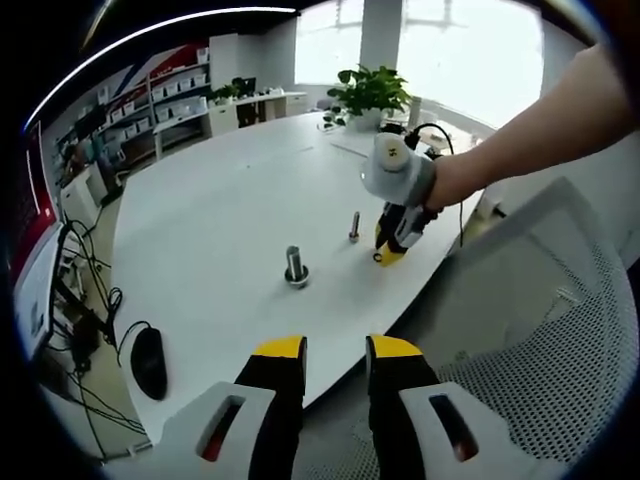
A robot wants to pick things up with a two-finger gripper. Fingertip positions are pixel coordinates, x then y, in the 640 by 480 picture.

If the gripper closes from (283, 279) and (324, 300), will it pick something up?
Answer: No

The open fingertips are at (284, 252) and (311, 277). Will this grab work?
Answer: Yes

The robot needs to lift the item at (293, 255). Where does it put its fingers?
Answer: [[280, 268], [309, 265]]

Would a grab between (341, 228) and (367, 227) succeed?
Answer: Yes

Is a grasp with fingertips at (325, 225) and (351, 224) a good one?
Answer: No

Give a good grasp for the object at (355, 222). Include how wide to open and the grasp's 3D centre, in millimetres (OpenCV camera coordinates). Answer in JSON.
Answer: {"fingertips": [[346, 220], [364, 237]], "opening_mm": 54, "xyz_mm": [37, -25, 371]}

